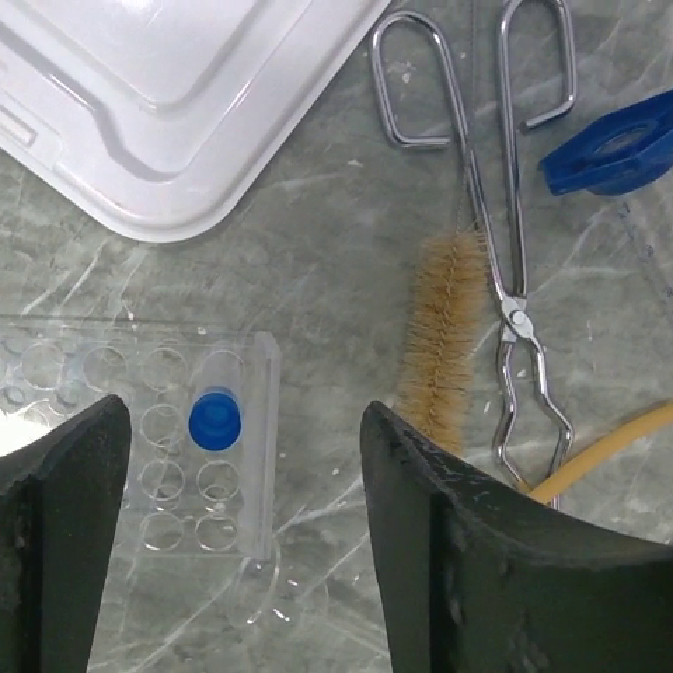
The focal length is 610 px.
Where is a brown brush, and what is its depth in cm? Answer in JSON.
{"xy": [450, 276], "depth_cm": 21.7}
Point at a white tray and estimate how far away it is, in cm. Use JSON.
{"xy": [145, 97], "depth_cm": 19.9}
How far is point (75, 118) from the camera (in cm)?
19.6
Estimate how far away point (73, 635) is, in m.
0.11
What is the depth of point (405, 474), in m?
0.10
